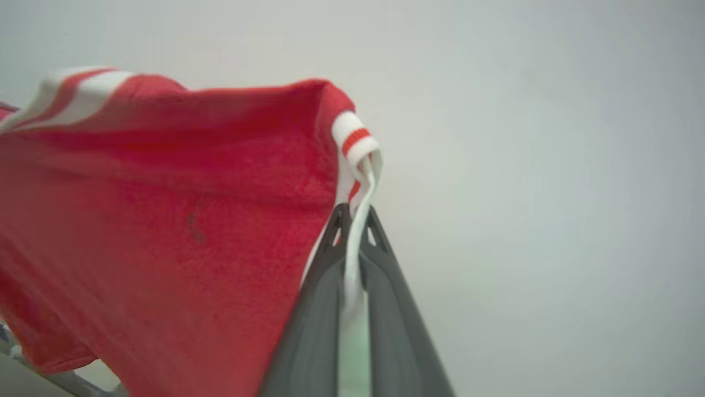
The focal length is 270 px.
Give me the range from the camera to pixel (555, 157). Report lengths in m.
0.217
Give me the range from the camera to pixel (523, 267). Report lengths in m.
0.250
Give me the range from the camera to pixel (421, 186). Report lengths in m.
0.244
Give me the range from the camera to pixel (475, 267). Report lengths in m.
0.259
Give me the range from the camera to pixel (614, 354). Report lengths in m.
0.261
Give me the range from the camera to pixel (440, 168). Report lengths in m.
0.236
